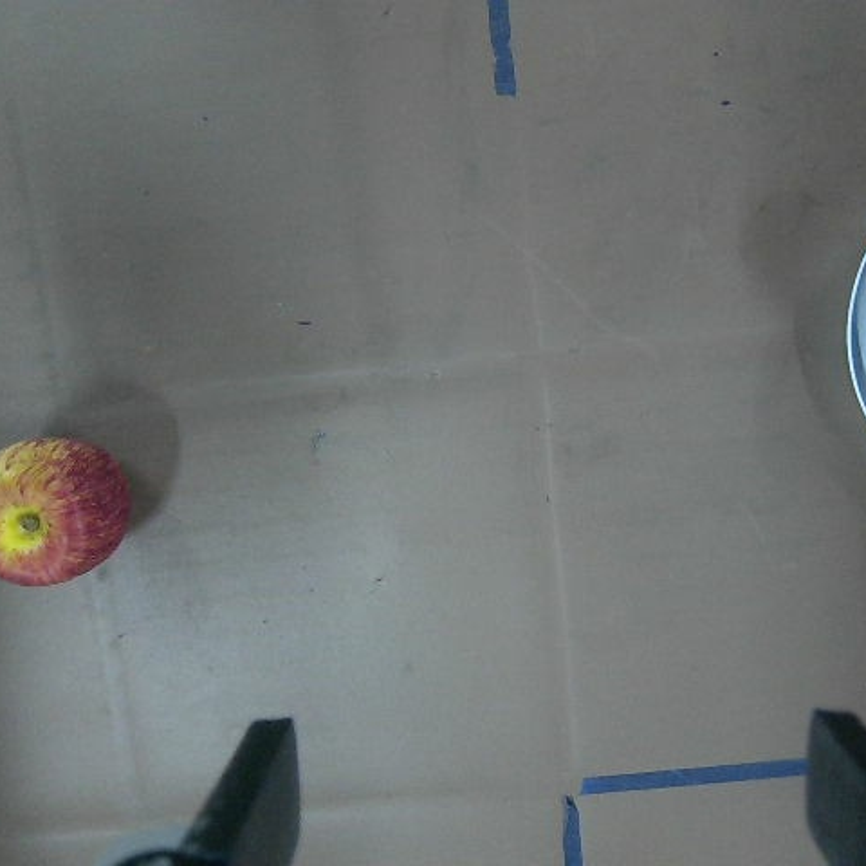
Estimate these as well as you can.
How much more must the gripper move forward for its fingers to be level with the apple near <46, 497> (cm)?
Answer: 22.3 cm
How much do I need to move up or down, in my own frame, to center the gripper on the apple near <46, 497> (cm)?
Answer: Up by 0.6 cm
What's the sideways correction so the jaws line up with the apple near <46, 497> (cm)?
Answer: Left by 21.6 cm
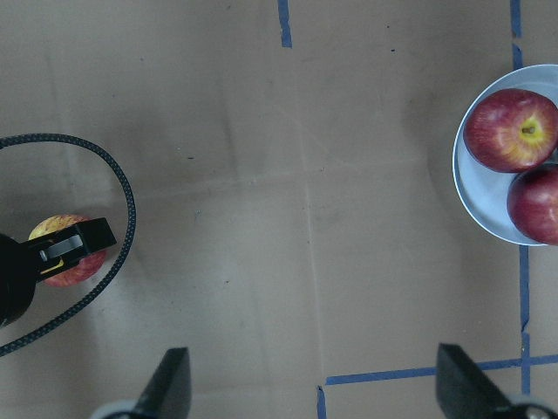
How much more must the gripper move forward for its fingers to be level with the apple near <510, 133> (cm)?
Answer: 21.1 cm
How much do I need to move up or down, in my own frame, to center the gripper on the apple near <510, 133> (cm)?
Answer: Up by 10.5 cm
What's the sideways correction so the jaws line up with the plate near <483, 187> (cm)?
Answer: Right by 20.0 cm
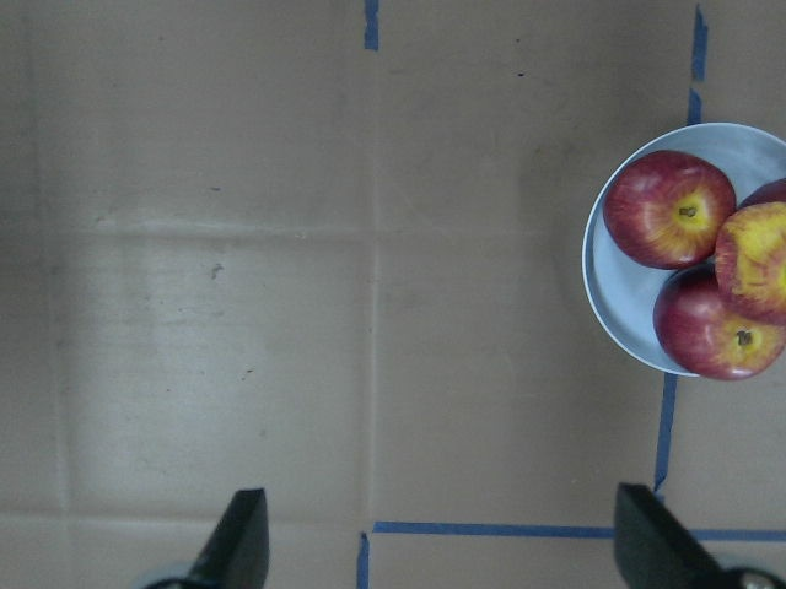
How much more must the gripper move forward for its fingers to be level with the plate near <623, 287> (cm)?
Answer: 27.4 cm
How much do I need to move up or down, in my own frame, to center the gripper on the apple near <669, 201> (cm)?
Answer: Up by 9.6 cm
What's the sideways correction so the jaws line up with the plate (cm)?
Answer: Right by 15.6 cm
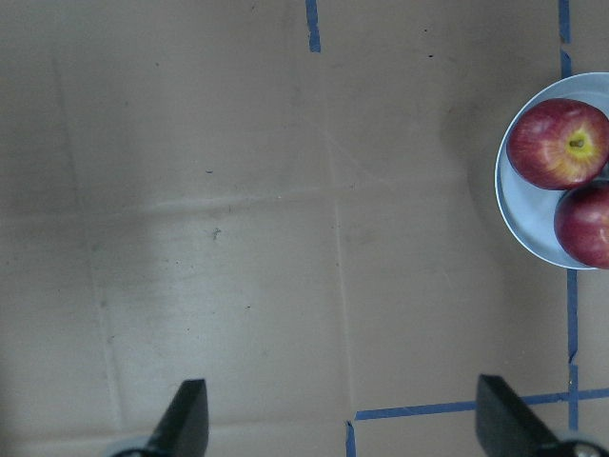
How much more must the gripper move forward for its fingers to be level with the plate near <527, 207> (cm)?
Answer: 27.8 cm
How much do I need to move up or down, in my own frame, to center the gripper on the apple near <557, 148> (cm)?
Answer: Up by 10.3 cm
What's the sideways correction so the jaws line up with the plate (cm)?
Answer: Right by 20.1 cm
